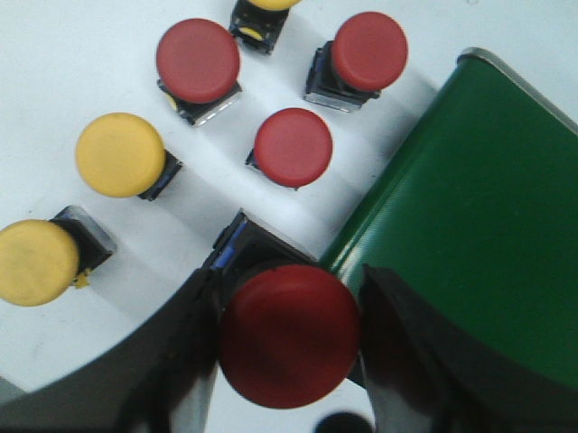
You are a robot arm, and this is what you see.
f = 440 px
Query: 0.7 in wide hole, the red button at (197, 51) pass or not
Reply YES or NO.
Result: NO
